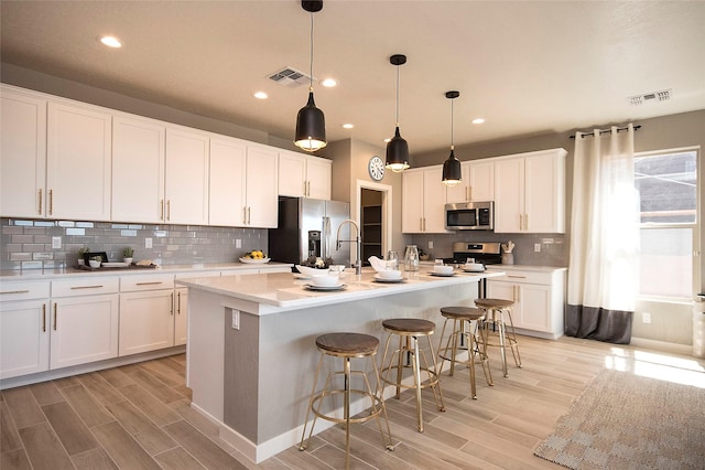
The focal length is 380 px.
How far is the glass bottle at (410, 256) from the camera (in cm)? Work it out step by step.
Edges: (411, 244), (411, 271)
Physical size ≈ 22.2 cm
Size in pixels = 271 - 244 = 27 px
Depth = focal length × physical size / size in pixels = 380 × 22.2 / 27 = 312.4 cm
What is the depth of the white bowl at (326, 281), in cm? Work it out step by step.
Edges: (309, 281), (339, 281)
Physical size ≈ 17.3 cm
Size in pixels = 339 - 309 = 30 px
Depth = focal length × physical size / size in pixels = 380 × 17.3 / 30 = 219.1 cm
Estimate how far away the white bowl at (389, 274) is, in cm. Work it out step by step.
Edges: (376, 274), (402, 275)
Physical size ≈ 18.4 cm
Size in pixels = √((402 - 376)² + (275 - 274)²) = 26 px
Depth = focal length × physical size / size in pixels = 380 × 18.4 / 26 = 268.9 cm
